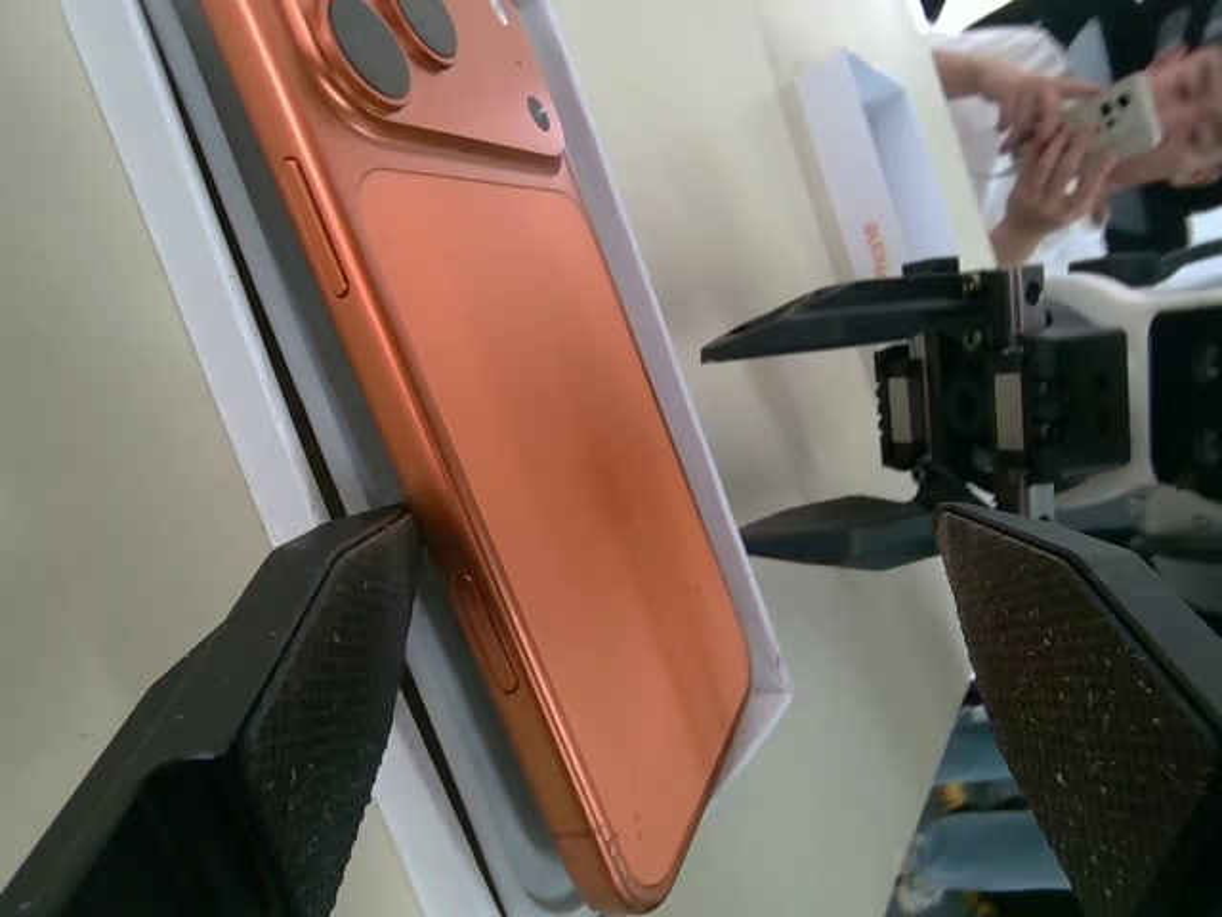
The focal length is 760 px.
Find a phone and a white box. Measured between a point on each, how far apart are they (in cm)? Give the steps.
Phone: at (1121, 115), depth ≈ 73.2 cm
White box: at (860, 119), depth ≈ 36.0 cm
Difference in the image plane ≈ 42.2 cm
Depth difference = 73.2 − 36.0 = 37.2 cm
Straight-line distance = √(difference in the image plane² + depth difference²) = √(42.2² + 37.2²) = 56.3 cm
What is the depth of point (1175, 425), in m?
0.173
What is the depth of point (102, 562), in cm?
9.9
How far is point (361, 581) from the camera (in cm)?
8.0
